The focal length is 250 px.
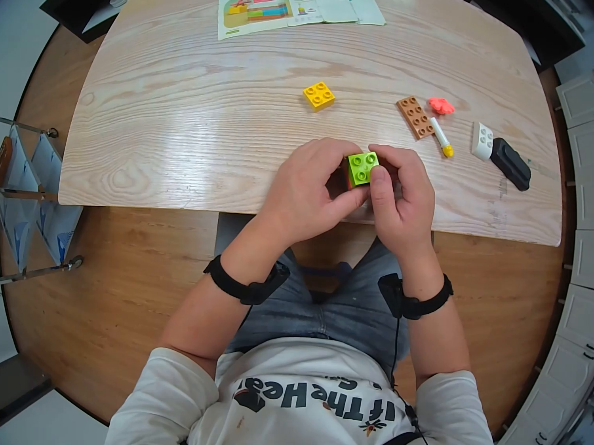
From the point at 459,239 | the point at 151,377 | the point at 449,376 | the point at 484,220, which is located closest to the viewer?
the point at 151,377

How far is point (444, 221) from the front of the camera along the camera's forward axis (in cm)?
30.8

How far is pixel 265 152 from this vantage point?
1.024 feet

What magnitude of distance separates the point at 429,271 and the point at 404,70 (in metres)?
0.30

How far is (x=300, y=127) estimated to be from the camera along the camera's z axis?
1.017ft

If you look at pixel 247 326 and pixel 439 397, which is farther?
pixel 247 326

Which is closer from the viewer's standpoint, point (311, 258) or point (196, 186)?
point (196, 186)

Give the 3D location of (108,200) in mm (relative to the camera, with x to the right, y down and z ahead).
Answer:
(-312, -41, 317)

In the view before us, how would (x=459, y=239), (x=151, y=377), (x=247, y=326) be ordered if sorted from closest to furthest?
(x=151, y=377)
(x=247, y=326)
(x=459, y=239)

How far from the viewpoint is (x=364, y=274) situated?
52.0 centimetres

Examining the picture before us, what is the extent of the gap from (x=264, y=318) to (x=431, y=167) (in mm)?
384

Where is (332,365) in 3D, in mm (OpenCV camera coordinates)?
(53, 209, 313)

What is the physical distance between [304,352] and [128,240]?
113.1cm

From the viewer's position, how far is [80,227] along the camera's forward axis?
1036 mm

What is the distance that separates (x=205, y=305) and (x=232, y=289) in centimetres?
3.9

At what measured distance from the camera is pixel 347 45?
0.31m

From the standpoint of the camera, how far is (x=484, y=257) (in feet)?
3.35

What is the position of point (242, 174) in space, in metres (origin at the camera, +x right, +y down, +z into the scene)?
(-0.071, -0.063, 0.312)

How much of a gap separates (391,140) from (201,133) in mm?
266

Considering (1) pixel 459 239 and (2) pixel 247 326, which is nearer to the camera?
(2) pixel 247 326

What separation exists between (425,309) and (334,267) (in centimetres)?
80.8

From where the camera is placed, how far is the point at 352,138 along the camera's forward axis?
30.8 centimetres

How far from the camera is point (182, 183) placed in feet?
1.02
